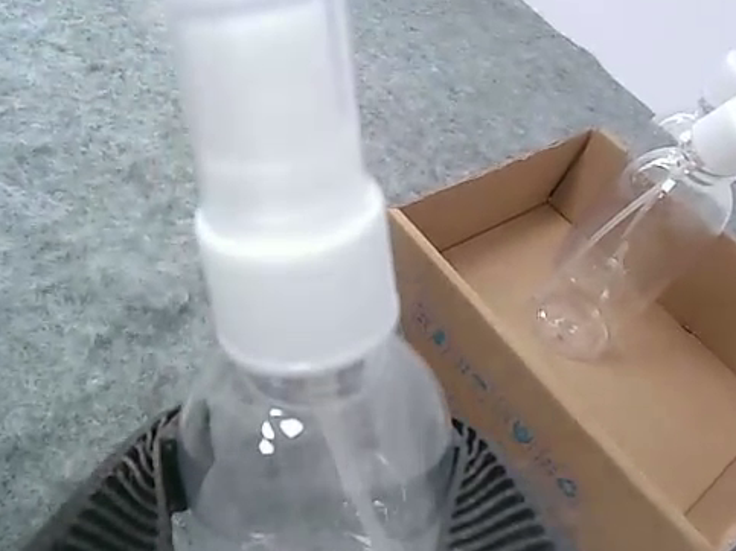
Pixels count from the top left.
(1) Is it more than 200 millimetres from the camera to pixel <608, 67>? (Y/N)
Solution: Y.
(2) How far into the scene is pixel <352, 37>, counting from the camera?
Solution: Around 439 millimetres.
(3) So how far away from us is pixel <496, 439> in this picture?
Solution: Around 251 millimetres.
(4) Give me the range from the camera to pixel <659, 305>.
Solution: Around 356 millimetres.
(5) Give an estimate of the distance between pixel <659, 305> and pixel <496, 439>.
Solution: Around 153 millimetres.
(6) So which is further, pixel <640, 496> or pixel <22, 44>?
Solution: Pixel <22, 44>.
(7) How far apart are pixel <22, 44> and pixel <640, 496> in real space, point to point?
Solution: Around 337 millimetres.
